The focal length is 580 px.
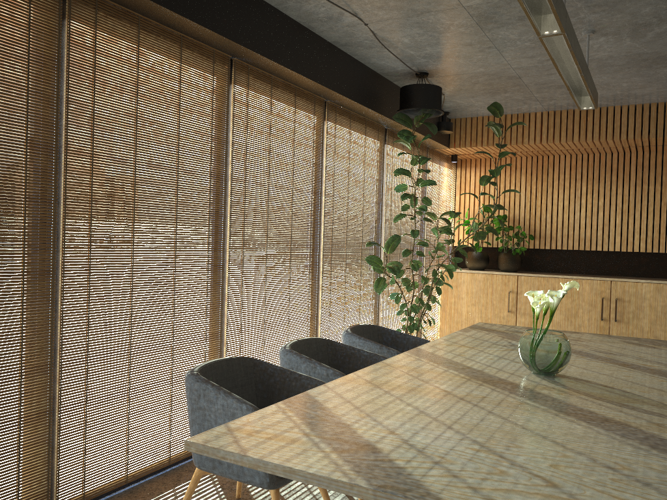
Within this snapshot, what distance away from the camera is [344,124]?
6.14m

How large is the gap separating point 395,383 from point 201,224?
2.02m

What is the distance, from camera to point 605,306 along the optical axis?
789 cm

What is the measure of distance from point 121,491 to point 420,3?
4.06m

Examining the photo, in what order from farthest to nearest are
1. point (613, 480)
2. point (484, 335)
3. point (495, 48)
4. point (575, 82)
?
1. point (495, 48)
2. point (484, 335)
3. point (575, 82)
4. point (613, 480)

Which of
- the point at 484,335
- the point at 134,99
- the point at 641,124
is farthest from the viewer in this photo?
the point at 641,124

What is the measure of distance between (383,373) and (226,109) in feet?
8.01

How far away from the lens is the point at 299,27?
4.89 m

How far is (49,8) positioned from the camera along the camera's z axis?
3168 mm

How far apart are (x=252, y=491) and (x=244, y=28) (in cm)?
325

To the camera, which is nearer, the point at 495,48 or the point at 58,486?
the point at 58,486

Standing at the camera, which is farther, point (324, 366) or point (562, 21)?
point (324, 366)

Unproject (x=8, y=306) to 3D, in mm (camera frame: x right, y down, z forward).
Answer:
(-1701, 295, 3026)

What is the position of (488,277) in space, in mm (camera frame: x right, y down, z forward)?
(2333, 406, 8675)

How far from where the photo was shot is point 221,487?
3.82m

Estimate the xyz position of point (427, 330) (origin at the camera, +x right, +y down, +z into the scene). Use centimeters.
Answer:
(141, 120, 862)

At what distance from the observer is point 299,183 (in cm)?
542

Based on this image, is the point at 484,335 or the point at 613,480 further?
the point at 484,335

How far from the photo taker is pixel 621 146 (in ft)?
26.0

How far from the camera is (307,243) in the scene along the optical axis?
559cm

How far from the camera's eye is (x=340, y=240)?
6171mm

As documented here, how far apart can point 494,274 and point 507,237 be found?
59 centimetres

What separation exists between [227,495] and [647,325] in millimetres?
6268
